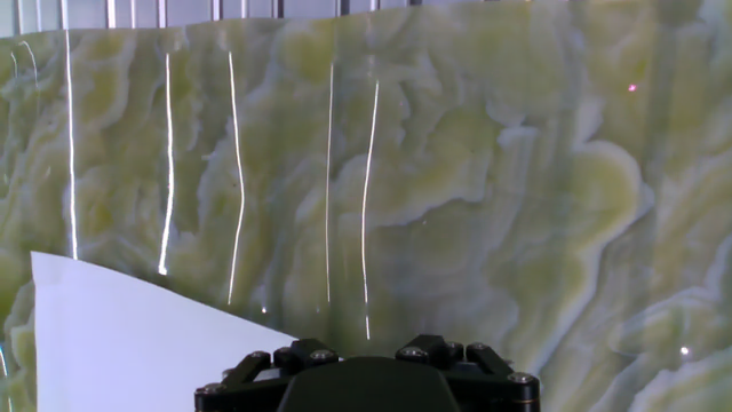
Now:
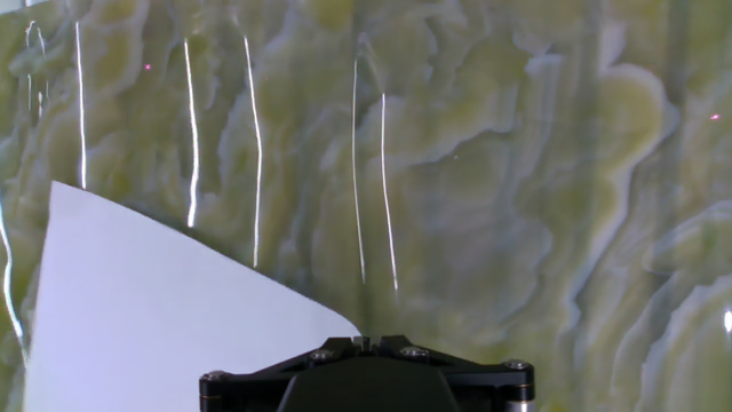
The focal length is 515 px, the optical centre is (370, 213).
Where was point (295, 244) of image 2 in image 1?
[267, 290]
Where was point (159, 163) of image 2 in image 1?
[140, 199]
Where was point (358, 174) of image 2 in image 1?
[331, 228]
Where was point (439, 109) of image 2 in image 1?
[413, 171]
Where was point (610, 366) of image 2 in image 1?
out of view
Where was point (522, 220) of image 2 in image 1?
[489, 288]
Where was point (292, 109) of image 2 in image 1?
[269, 158]
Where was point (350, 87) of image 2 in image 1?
[326, 142]
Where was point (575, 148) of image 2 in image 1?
[546, 222]
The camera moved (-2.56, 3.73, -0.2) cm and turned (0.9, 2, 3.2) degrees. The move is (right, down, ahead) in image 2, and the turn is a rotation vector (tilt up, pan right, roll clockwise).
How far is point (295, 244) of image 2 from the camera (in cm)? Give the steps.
In image 1: (267, 290)
Lens distortion: small
Corrected for the turn = (267, 290) rotated by (-0.9, -2, -3.2) degrees = (253, 305)
Disparity in y = 305 - 244 = 61 px
Pixels from centre = 305 - 213 = 92 px
Depth = (focal length · move down - pixels from centre · move ahead) / disparity = (515 · 3.73 - 92 · (-0.2)) / 61 = (1920.95 - (-18.4)) / 61 = 1939.35 / 61 = 31.8 cm
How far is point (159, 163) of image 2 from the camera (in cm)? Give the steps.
In image 1: (140, 199)
Lens distortion: small
Corrected for the turn = (140, 199) rotated by (-0.9, -2, -3.2) degrees = (118, 221)
Disparity in y = 221 - 163 = 58 px
Pixels from centre = 221 - 213 = 8 px
Depth = (focal length · move down - pixels from centre · move ahead) / disparity = (515 · 3.73 - 8 · (-0.2)) / 58 = (1920.95 - (-1.6)) / 58 = 1922.55 / 58 = 33.1 cm
